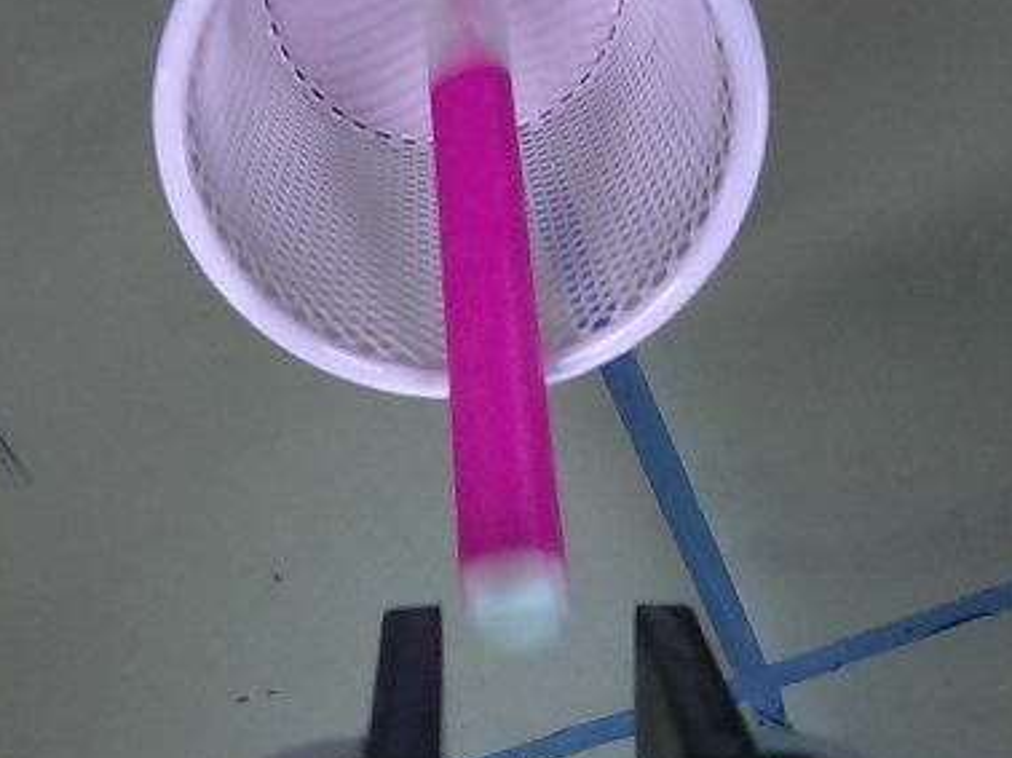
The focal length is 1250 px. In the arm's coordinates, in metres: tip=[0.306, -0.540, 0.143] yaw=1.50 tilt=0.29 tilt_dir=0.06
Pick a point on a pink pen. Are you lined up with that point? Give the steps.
Pink pen: at (499, 397)
Spot straight below the gripper: (534, 656)
Gap right in the picture ≈ -0.003 m
Gap up in the picture ≈ 0.026 m
Picture right, in the arm's axes = (cos(yaw), sin(yaw)) = (cos(1.50), sin(1.50)) = (0.071, 0.997)
Picture up, in the arm's axes = (-sin(yaw), cos(yaw)) = (-0.997, 0.071)
Move = gap right · picture right + gap up · picture up = -0.003 · (0.071, 0.997) + 0.026 · (-0.997, 0.071) = (-0.026, -0.001) m
Target = tip + move = (0.306, -0.540) + (-0.026, -0.001) = (0.280, -0.541) m
Distance to move = √((-0.026)² + (-0.001)²) = 0.026 m
Lined up (within 0.02 m)? 0.026 ≥ 0.02, so no
